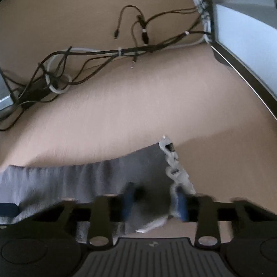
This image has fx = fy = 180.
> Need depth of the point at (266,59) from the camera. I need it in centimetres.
~18.2 cm
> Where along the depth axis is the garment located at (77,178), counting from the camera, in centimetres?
~21.2 cm
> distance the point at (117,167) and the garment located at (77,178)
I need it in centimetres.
~5.7 cm
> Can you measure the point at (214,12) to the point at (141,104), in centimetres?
~23.3 cm
